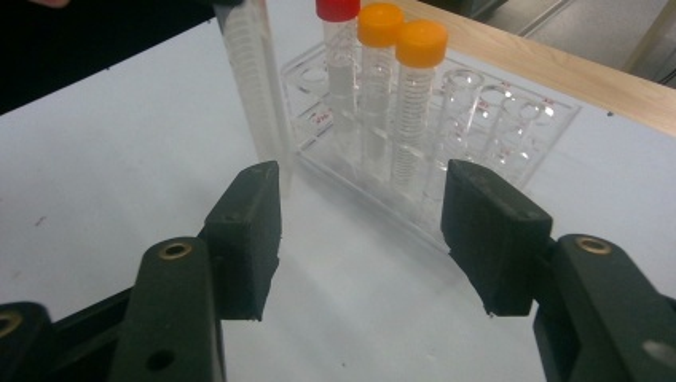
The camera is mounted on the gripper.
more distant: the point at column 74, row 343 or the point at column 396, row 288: The point at column 396, row 288.
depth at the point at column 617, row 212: 8.9 inches.
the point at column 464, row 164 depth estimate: 3.9 inches.
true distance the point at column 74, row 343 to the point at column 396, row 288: 6.5 inches.
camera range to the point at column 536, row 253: 3.0 inches.
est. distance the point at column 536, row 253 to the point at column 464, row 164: 1.3 inches.
